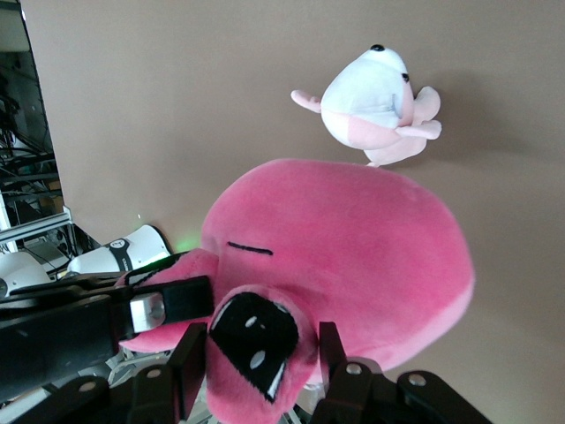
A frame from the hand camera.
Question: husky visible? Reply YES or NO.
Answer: NO

Question: Depth reading at the toy seen at 354,238? Tell me briefly.
Answer: The depth is 0.157 m.

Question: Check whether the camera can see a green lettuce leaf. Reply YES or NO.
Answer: NO

